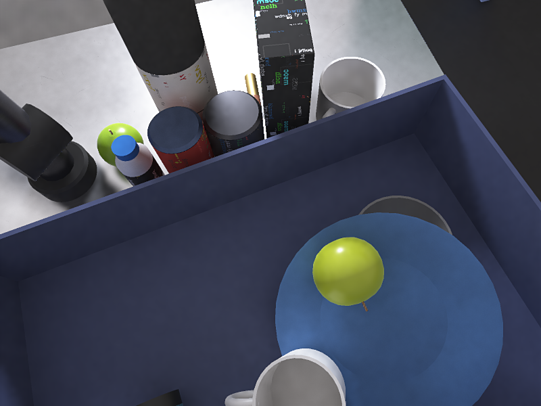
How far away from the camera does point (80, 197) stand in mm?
552

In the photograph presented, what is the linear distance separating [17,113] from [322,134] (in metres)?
0.357

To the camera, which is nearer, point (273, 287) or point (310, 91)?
point (310, 91)

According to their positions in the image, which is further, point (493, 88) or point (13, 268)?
point (493, 88)

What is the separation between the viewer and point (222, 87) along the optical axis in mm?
620

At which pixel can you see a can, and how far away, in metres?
(179,138), 0.441 metres

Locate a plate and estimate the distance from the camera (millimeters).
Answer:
[407, 321], 431 millimeters

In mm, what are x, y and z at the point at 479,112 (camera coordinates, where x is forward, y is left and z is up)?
(1508, -826, 356)

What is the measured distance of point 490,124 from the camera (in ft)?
4.869

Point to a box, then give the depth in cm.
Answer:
(284, 63), 39.0 cm

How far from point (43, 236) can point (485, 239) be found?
1.770 ft

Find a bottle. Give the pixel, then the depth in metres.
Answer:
(135, 160), 0.478 metres

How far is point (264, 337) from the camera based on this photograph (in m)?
0.465

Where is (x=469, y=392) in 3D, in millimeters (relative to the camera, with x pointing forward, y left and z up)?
(406, -212, -201)

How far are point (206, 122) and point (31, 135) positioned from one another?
0.682 ft

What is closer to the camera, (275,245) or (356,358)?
(356,358)

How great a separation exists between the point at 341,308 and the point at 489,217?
0.218 m

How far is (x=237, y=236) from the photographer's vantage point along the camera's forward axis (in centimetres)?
51.7

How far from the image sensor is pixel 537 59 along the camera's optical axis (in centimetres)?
160.0

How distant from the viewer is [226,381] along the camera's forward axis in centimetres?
44.8

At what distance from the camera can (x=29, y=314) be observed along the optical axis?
19.17 inches
